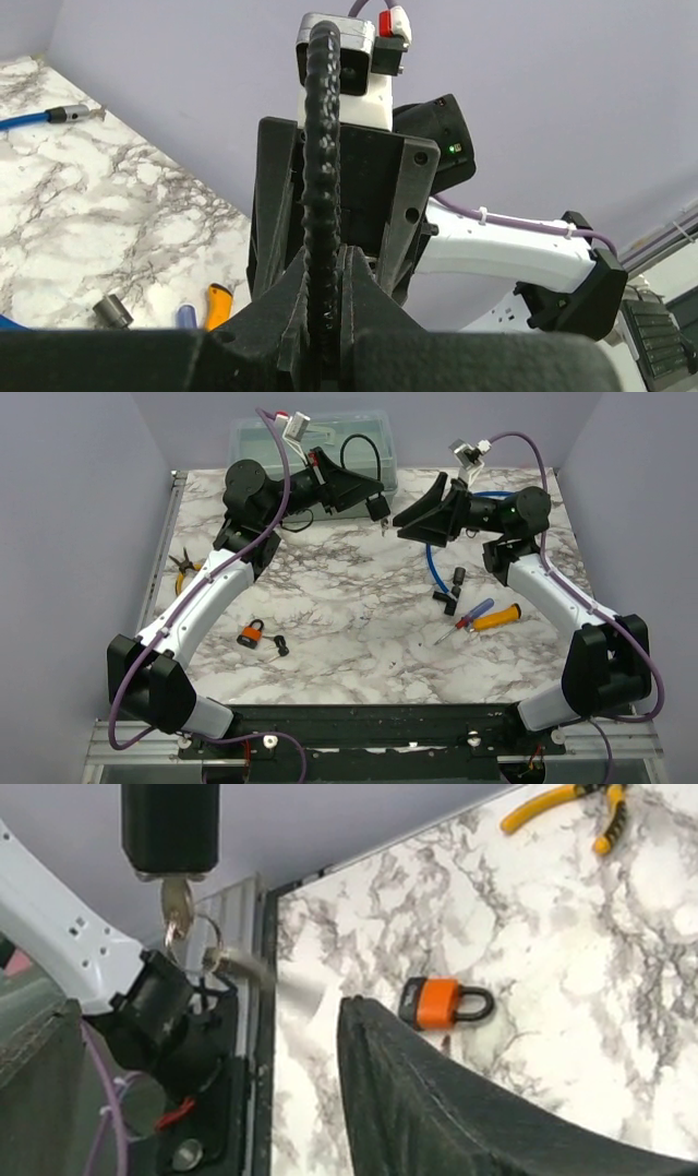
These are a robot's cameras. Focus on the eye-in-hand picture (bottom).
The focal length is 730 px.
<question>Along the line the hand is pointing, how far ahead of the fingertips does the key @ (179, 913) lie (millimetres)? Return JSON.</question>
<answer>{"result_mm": 16}</answer>
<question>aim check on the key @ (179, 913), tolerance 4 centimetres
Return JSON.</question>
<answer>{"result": true}</answer>
